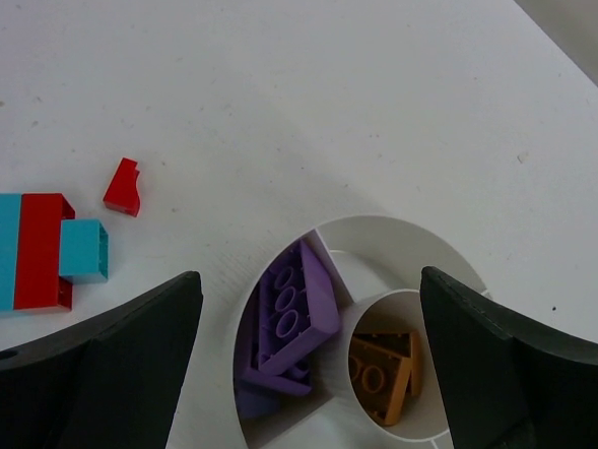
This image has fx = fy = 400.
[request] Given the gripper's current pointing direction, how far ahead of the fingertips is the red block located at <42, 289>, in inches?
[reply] Roughly 1.1 in.
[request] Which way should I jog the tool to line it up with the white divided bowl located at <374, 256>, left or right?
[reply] Right!
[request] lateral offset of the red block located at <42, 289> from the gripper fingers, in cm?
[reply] From here, 14.2 cm to the left.
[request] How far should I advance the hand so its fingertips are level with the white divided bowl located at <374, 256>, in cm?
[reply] That'd be 7.8 cm.
